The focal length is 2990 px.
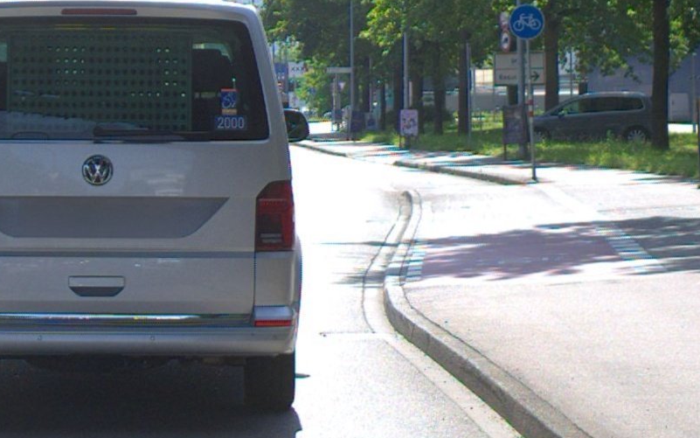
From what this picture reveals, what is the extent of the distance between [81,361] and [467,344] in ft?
16.2

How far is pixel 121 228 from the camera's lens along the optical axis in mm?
12735

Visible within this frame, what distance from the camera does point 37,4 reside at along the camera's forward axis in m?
13.1

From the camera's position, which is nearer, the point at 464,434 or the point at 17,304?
the point at 17,304

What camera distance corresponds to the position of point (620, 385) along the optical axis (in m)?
14.6

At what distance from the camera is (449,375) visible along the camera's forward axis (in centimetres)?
1658

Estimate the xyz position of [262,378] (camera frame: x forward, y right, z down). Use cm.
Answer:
(1292, -38, 68)

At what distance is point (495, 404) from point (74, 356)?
2.91 metres

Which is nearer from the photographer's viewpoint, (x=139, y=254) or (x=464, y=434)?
(x=139, y=254)

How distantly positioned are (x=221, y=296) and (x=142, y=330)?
14.5 inches

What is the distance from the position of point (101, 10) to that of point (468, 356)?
175 inches

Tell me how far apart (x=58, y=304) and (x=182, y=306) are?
1.71ft

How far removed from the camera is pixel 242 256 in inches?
504

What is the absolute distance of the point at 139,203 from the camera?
1275 centimetres

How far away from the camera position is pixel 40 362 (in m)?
12.6

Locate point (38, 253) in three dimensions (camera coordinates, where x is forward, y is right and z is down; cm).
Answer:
(1275, -133, 15)

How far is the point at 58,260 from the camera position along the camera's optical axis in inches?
502

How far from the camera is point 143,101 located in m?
12.9

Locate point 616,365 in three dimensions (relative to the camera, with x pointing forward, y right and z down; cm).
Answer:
(1552, 137, 74)

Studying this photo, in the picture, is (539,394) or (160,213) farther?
(539,394)

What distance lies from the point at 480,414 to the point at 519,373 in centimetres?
86
